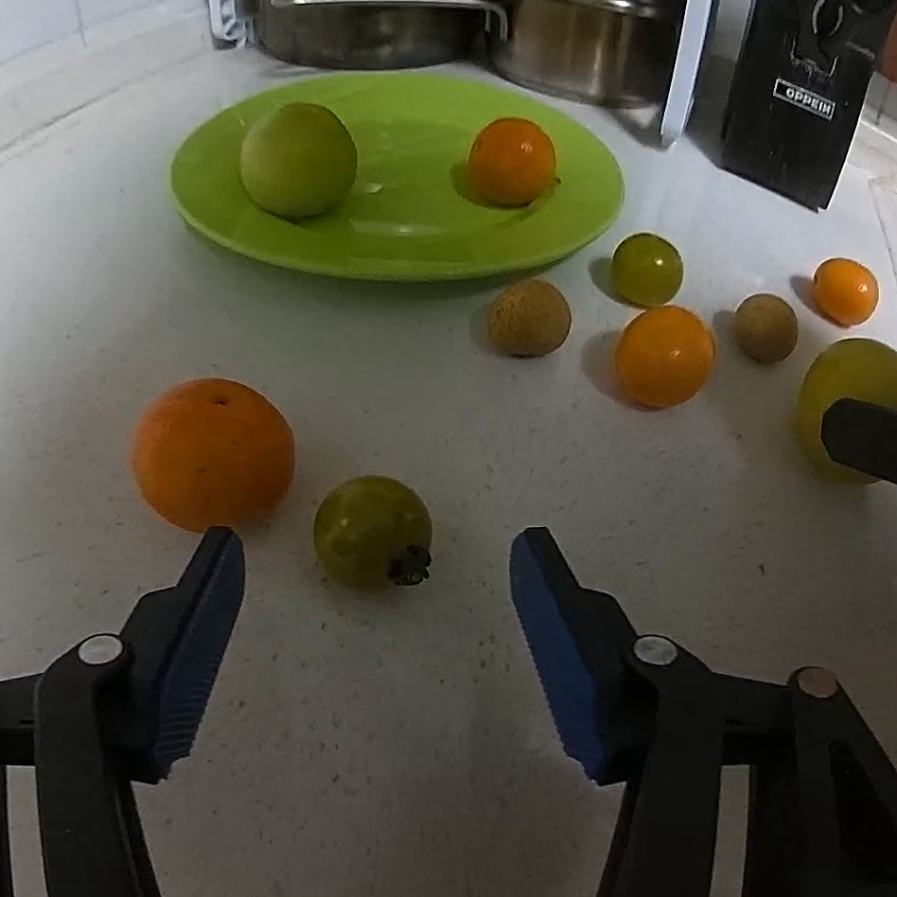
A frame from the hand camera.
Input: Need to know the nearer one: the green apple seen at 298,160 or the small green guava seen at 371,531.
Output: The small green guava
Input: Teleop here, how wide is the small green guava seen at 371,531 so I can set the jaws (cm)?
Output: 2.8 centimetres
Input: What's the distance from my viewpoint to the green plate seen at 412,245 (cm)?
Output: 22.4 centimetres
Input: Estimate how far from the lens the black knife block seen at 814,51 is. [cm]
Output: 23.2 centimetres
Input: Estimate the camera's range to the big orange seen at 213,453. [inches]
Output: 5.2 inches
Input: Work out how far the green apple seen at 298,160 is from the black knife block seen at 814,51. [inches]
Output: 12.5 inches
